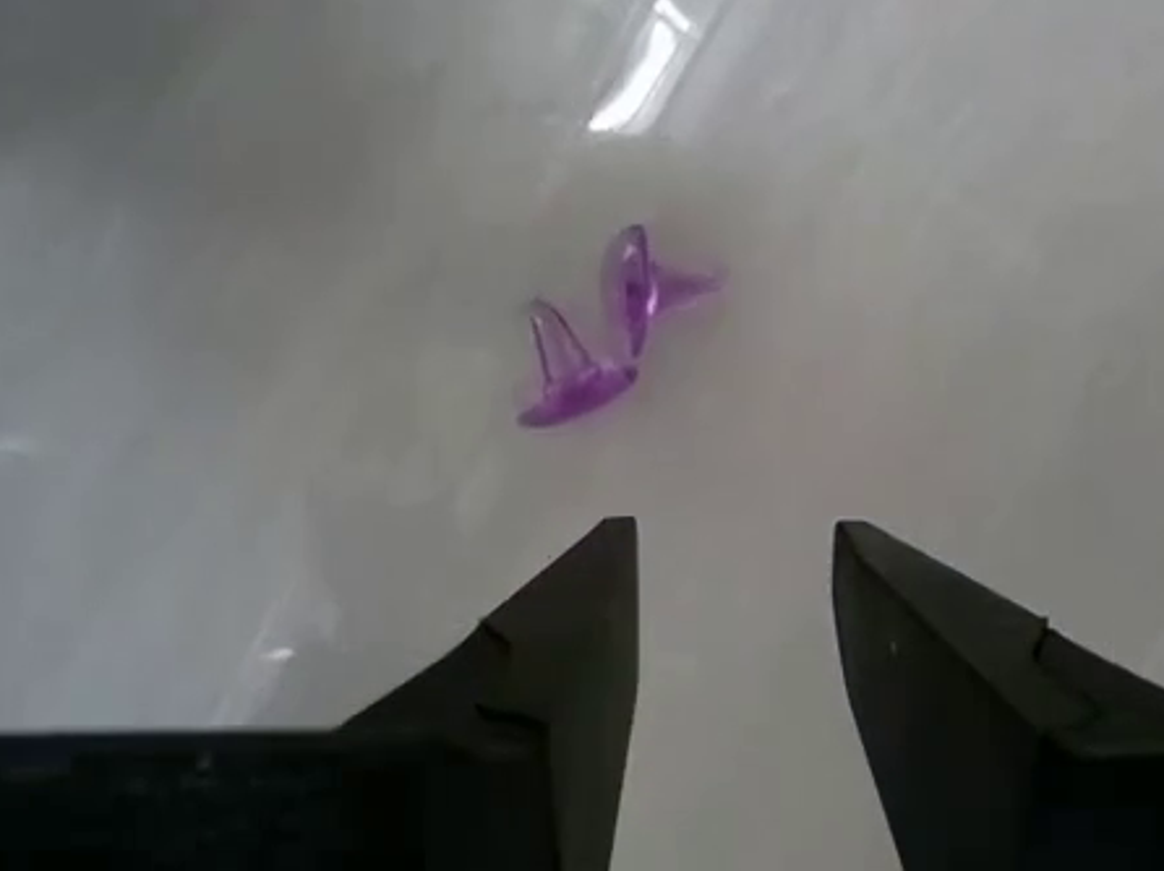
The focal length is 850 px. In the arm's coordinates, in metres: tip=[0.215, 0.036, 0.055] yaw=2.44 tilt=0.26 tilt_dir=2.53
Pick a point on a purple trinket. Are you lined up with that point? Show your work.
Purple trinket: pixel (583, 397)
Spot straight below the gripper: (626, 399)
Gap right in the picture ≈ -0.008 m
Gap up in the picture ≈ 0.001 m
Picture right, in the arm's axes = (cos(yaw), sin(yaw)) = (cos(2.44), sin(2.44)) = (-0.764, 0.645)
Picture up, in the arm's axes = (-sin(yaw), cos(yaw)) = (-0.645, -0.764)
Move = gap right × picture right + gap up × picture up = -0.008 × (-0.764, 0.645) + 0.001 × (-0.645, -0.764) = (0.005, -0.006) m
New position = tip + move = (0.215, 0.036) + (0.005, -0.006) = (0.220, 0.030) m
Length of the move = √(0.005² + (-0.006)²) = 0.008 m
Lined up (within 0.02 m)? 0.008 < 0.02, so yes
